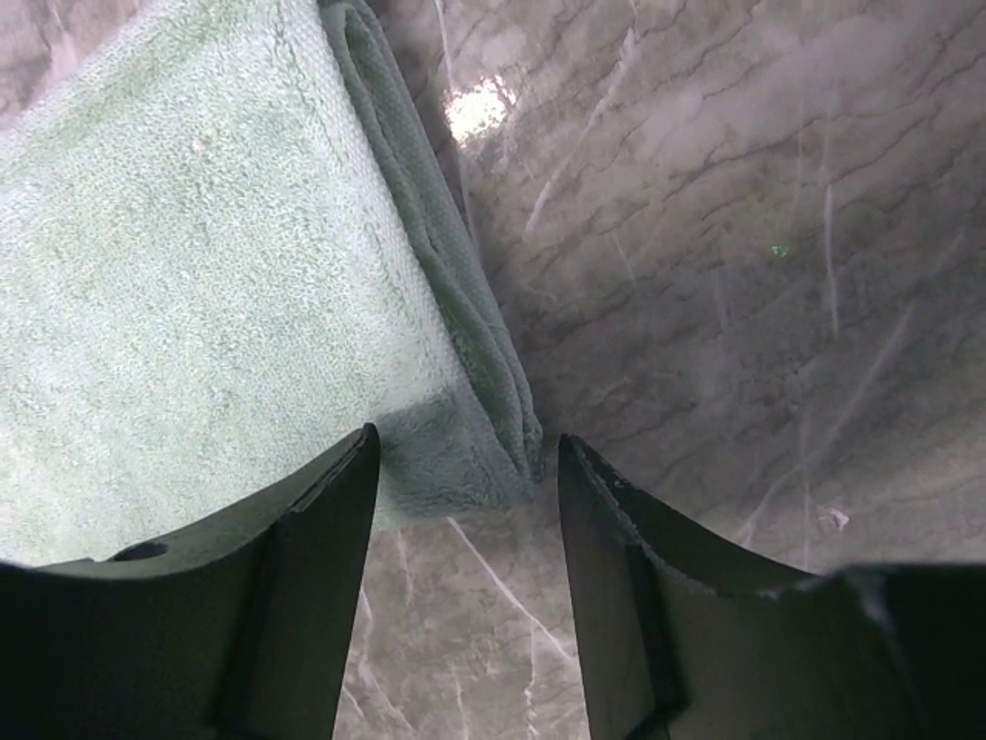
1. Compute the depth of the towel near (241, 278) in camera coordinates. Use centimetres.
14.4
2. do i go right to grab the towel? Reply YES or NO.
NO.
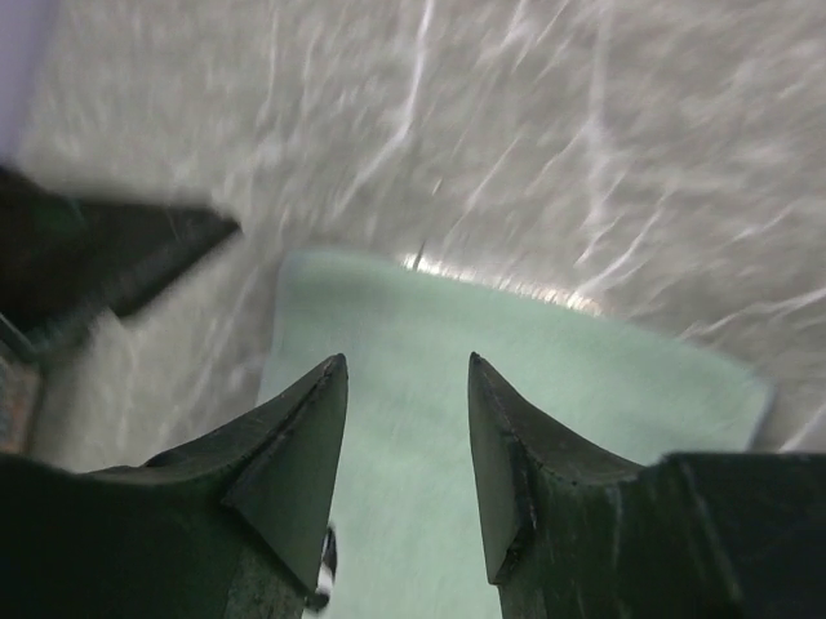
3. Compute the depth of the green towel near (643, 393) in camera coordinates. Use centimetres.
23.1
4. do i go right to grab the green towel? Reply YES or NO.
YES.
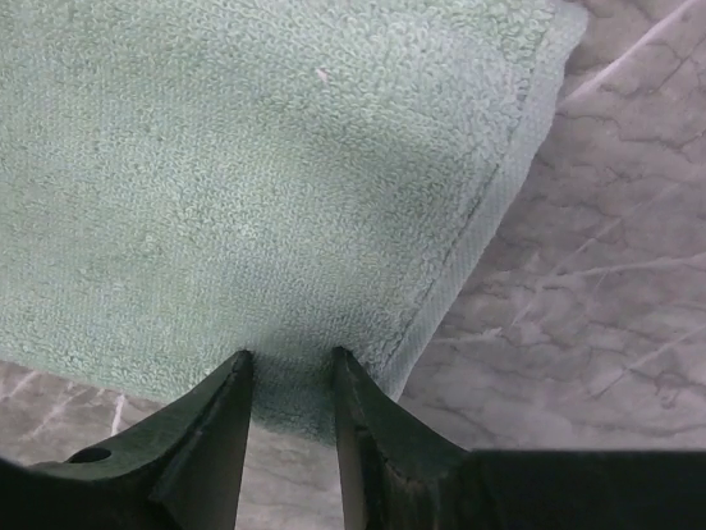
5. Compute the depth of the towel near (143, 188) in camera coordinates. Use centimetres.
13.5
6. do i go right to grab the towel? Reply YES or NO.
NO.
